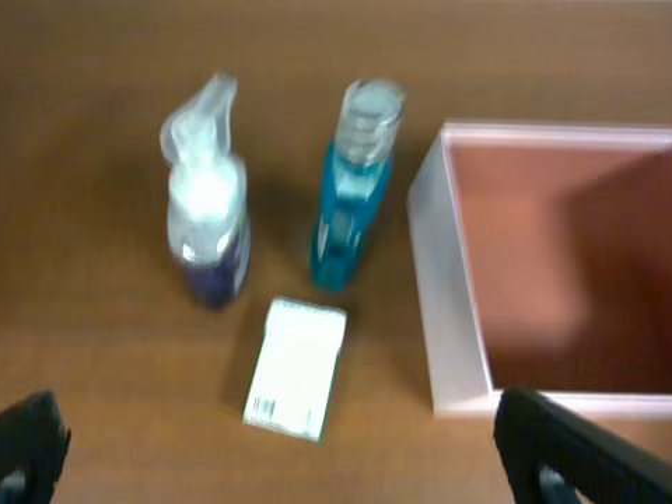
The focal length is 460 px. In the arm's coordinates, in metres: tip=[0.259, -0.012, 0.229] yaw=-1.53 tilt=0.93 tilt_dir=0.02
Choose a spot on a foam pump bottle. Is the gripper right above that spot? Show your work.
Foam pump bottle: at (207, 223)
Spot straight below the gripper: (274, 464)
Error right in the picture ~ -0.041 m
Error up in the picture ~ 0.122 m
Picture right, in the arm's axes = (cos(yaw), sin(yaw)) = (cos(-1.53), sin(-1.53)) = (0.041, -0.999)
Picture up, in the arm's axes = (-sin(yaw), cos(yaw)) = (0.999, 0.041)
Move = error right * picture right + error up * picture up = -0.041 * (0.041, -0.999) + 0.122 * (0.999, 0.041) = (0.120, 0.046) m
Goal = tip + move = (0.259, -0.012) + (0.120, 0.046) = (0.379, 0.034) m
Length of the move = sqrt(0.120**2 + 0.046**2) = 0.129 m
Lined up (within 0.02 m)? 0.129 >= 0.02, so no
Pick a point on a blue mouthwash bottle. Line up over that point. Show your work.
Blue mouthwash bottle: at (360, 161)
Spot straight below the gripper: (274, 464)
Error right in the picture ~ 0.044 m
Error up in the picture ~ 0.144 m
Picture right, in the arm's axes = (cos(yaw), sin(yaw)) = (cos(-1.53), sin(-1.53)) = (0.041, -0.999)
Picture up, in the arm's axes = (-sin(yaw), cos(yaw)) = (0.999, 0.041)
Move = error right * picture right + error up * picture up = 0.044 * (0.041, -0.999) + 0.144 * (0.999, 0.041) = (0.146, -0.038) m
Goal = tip + move = (0.259, -0.012) + (0.146, -0.038) = (0.405, -0.050) m
Length of the move = sqrt(0.146**2 + (-0.038)**2) = 0.151 m
Already lined up (within 0.02 m)? 0.151 >= 0.02, so no
